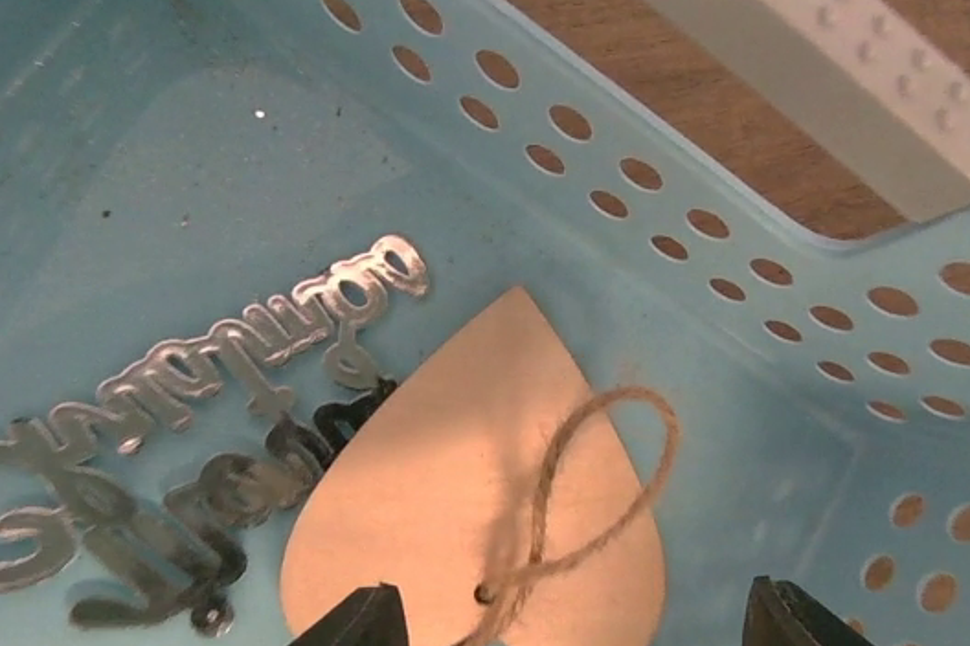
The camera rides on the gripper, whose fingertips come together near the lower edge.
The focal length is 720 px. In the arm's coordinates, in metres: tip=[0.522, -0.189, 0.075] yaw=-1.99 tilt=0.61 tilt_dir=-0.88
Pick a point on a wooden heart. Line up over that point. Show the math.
Wooden heart: pixel (421, 509)
Going straight down, the gripper lands at: (511, 570)
Error right in the picture: about -0.017 m
Error up in the picture: about 0.011 m
Picture right, in the arm's axes = (cos(yaw), sin(yaw)) = (cos(-1.99), sin(-1.99)) = (-0.407, -0.913)
Picture up, in the arm's axes = (-sin(yaw), cos(yaw)) = (0.913, -0.407)
Move = error right * picture right + error up * picture up = -0.017 * (-0.407, -0.913) + 0.011 * (0.913, -0.407) = (0.017, 0.011) m
New position = tip + move = (0.522, -0.189) + (0.017, 0.011) = (0.539, -0.178) m
Length of the move = sqrt(0.017^2 + 0.011^2) = 0.02025 m
Lined up before the move (within 0.02 m)? 0.02025 >= 0.02, so no
